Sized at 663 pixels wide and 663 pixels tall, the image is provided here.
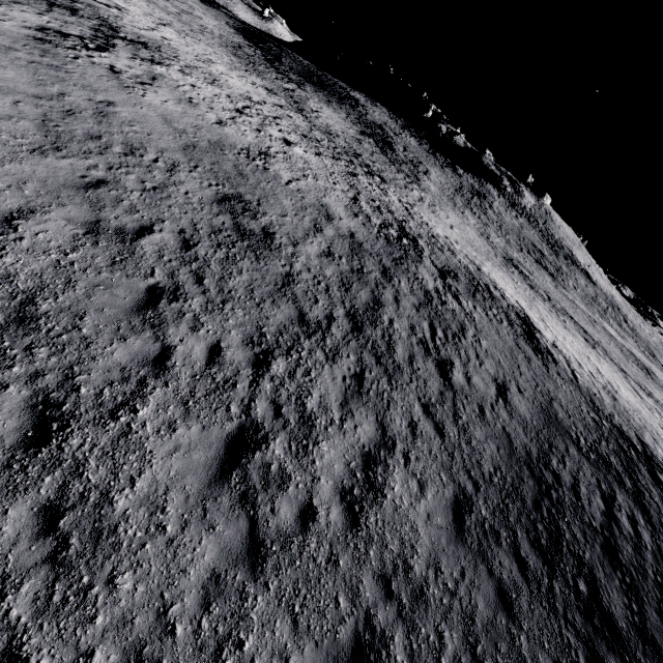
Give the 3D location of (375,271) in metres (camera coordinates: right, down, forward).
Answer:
(1.93, -2.61, 14.52)

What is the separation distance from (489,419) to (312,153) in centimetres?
1926

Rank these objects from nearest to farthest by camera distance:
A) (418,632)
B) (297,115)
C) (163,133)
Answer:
(418,632)
(163,133)
(297,115)

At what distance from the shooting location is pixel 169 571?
16.7 feet

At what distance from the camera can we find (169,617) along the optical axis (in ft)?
15.7

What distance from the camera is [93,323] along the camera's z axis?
6797 mm

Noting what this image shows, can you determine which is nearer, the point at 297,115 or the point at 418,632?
the point at 418,632

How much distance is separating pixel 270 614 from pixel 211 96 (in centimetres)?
2229

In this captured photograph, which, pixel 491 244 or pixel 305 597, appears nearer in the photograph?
pixel 305 597

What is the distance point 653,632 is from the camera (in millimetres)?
8648

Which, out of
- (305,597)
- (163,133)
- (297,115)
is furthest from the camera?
(297,115)

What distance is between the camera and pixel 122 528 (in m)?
5.12

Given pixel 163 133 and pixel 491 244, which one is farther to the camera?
pixel 491 244

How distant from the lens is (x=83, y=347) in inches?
253

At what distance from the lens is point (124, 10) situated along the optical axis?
20656mm

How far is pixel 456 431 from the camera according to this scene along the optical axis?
10.3 metres

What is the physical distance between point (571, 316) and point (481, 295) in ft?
82.5

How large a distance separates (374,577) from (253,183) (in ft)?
45.6

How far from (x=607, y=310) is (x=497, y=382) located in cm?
5978

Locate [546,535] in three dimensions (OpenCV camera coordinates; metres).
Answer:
(5.98, 5.66, 9.22)

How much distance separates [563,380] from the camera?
56.1ft

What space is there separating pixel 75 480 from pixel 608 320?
67367 millimetres

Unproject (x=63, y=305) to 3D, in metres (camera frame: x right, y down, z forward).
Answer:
(-5.42, -0.54, 6.71)
